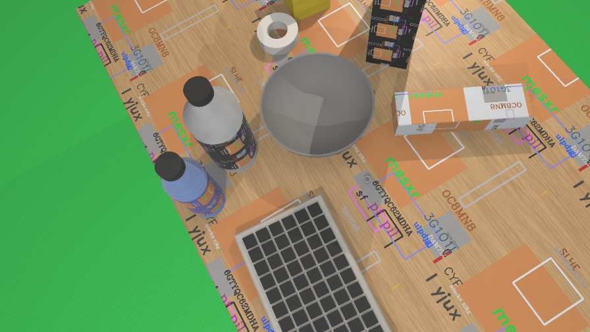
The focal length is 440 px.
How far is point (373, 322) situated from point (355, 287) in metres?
0.046

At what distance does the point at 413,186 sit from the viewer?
1.984ft

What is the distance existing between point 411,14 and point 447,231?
0.920ft

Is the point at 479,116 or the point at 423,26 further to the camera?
the point at 423,26

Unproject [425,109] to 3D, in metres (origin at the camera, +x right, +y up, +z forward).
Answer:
(0.176, 0.077, 0.599)

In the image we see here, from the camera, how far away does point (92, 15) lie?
0.743 metres

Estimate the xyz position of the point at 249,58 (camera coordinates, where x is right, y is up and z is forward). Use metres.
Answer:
(-0.070, 0.166, 0.691)

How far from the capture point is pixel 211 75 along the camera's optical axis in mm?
687

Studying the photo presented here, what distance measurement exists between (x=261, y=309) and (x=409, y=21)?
0.412 meters

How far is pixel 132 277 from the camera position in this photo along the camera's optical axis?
1.259m

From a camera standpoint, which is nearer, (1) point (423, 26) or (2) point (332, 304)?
(2) point (332, 304)

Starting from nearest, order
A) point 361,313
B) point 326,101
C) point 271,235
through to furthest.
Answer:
point 361,313 < point 271,235 < point 326,101

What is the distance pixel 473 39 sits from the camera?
26.31 inches

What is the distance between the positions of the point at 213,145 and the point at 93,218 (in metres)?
0.958

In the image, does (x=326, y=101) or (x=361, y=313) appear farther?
(x=326, y=101)

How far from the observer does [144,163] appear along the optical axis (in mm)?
1368

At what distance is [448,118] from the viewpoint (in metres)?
0.592

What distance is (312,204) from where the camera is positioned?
59.1 centimetres

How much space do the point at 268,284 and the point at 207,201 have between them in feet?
0.427

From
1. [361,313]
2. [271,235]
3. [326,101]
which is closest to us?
[361,313]

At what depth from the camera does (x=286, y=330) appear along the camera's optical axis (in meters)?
0.544

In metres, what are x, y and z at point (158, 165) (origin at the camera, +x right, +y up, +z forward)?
(-0.146, 0.000, 0.476)

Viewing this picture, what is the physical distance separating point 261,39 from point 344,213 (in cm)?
29.2
